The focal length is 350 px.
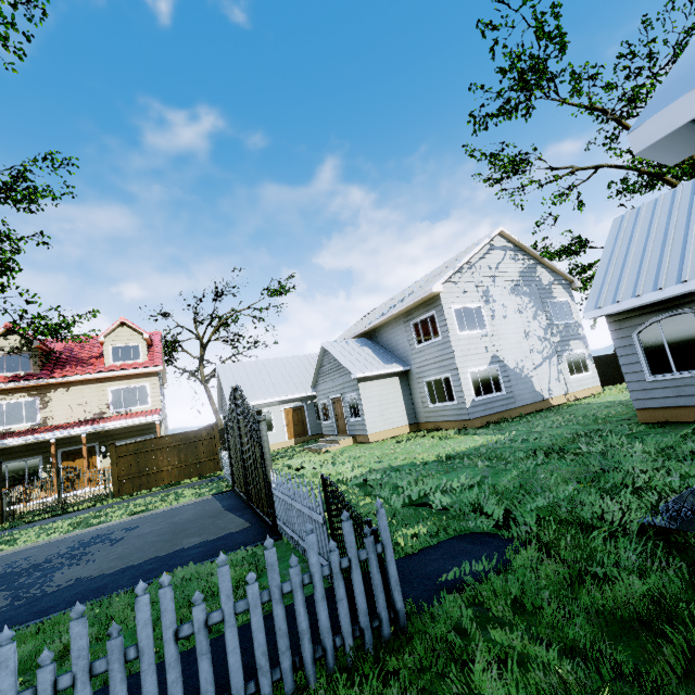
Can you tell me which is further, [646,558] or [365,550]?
[646,558]

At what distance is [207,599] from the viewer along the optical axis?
4770 millimetres

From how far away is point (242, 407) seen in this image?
9.31 metres

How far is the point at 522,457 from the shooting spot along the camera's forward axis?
848 centimetres

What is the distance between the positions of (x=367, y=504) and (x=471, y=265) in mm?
13425

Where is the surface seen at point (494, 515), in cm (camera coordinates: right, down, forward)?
(237, 270, 559)

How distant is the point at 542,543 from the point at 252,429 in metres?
6.36

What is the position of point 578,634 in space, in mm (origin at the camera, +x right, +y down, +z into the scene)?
(1772, 2205, 2668)

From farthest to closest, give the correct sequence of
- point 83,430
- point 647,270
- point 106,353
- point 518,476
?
point 106,353 → point 83,430 → point 647,270 → point 518,476

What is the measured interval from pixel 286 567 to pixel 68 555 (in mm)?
6940

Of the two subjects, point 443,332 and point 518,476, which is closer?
point 518,476

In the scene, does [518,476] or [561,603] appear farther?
[518,476]

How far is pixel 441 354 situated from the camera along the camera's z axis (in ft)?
52.7

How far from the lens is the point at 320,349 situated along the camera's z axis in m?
20.5

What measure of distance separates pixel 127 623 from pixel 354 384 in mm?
13612

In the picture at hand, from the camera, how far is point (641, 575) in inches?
137

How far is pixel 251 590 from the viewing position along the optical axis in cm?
282

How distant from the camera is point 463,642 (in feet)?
9.95

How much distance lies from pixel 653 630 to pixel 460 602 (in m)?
1.52

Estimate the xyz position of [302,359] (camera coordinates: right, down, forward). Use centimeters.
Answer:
(-358, 99, 2759)

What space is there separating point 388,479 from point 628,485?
17.4 feet

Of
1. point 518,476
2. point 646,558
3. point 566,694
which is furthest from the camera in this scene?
point 518,476

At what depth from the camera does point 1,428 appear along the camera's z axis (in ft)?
56.5
